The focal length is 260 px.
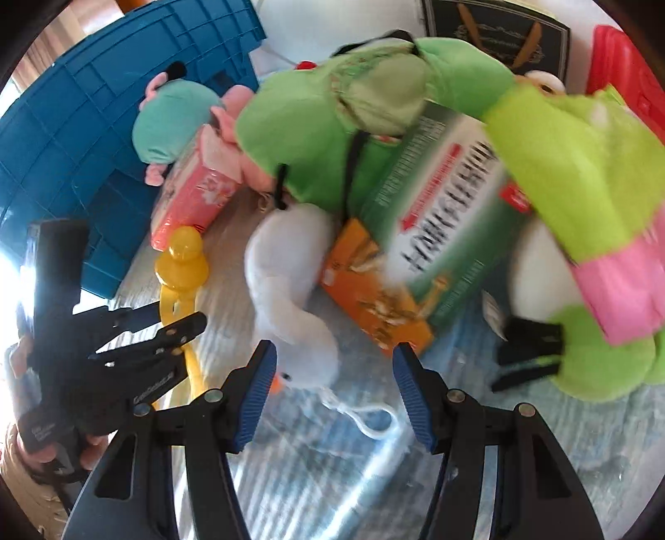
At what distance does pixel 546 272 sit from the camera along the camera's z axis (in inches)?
3.45

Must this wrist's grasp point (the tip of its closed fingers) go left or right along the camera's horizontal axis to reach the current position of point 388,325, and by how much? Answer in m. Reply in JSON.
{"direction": "right", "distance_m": 0.030}

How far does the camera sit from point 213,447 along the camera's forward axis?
51 millimetres

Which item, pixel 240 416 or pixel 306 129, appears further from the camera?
pixel 306 129

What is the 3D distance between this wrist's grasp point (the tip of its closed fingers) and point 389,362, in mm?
42

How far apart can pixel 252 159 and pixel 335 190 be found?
61mm

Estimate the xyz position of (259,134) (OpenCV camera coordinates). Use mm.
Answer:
(-51, -97, 148)

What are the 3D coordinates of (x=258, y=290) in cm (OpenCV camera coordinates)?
(-4.3, 0.7, 13.9)

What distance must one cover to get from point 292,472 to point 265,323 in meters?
0.10

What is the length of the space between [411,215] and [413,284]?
0.122 feet

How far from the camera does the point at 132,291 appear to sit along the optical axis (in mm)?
251

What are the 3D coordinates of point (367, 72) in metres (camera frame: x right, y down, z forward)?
(0.024, -0.151, 0.141)

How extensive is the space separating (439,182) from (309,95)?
0.356 ft

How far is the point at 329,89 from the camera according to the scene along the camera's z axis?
14.3cm

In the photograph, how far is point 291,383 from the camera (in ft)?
0.42

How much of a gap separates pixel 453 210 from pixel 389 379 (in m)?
0.10

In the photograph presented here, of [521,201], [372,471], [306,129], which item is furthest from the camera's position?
[306,129]

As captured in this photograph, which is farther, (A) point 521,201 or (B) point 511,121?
(A) point 521,201

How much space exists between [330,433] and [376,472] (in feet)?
0.13

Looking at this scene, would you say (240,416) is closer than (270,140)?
Yes

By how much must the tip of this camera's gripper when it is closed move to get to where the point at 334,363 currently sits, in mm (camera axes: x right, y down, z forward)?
(-1, 9, 2)

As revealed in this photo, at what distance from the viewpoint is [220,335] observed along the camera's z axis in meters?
0.19

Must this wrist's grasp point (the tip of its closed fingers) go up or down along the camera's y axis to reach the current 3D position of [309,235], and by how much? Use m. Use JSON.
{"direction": "up", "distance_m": 0.062}

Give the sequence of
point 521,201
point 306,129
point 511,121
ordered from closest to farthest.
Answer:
point 511,121 → point 521,201 → point 306,129

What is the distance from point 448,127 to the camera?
0.12 m

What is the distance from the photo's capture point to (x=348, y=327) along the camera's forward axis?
167 millimetres

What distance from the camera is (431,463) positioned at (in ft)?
0.37
